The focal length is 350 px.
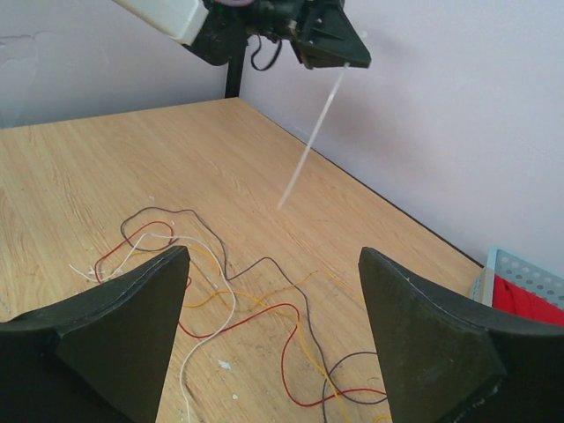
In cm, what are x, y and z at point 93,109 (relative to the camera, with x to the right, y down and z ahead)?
(-41.7, -22.8, 75.2)

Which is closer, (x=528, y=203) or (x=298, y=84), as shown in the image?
(x=528, y=203)

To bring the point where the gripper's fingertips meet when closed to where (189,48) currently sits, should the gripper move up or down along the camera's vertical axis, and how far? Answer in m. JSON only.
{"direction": "up", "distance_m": 0.222}

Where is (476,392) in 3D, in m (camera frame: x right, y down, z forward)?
(0.036, 0.034, 0.065)

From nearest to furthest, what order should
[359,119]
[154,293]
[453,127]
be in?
[154,293] < [453,127] < [359,119]

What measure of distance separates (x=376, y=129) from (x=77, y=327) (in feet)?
2.311

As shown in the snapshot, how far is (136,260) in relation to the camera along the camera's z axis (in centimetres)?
45.4

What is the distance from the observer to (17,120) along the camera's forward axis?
66.6cm

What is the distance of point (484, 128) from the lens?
562mm

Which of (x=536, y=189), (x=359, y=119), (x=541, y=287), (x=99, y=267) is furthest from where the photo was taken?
(x=359, y=119)

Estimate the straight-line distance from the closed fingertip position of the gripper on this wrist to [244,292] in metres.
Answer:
0.320

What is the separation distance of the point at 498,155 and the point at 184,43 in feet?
1.652

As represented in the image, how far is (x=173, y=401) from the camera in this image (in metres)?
0.335

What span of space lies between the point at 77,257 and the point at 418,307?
1.502 ft

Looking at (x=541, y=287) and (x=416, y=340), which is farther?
(x=541, y=287)

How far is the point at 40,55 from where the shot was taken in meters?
0.635

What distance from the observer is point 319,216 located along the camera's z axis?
0.613 metres

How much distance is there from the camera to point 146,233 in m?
0.493

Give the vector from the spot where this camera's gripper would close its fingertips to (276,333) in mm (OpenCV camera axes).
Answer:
(-4, 127, 268)

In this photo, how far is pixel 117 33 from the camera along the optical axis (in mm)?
704

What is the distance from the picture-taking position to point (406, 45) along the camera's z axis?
1.988 ft

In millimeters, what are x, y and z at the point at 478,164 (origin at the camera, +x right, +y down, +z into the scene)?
(331, -84, 586)

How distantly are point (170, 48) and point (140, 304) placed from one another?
2.749 feet

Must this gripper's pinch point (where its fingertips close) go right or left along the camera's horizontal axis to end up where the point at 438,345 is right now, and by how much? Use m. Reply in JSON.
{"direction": "right", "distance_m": 0.041}

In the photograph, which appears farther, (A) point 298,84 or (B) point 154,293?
(A) point 298,84

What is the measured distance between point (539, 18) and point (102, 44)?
2.482 ft

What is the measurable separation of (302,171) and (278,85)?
27.7 cm
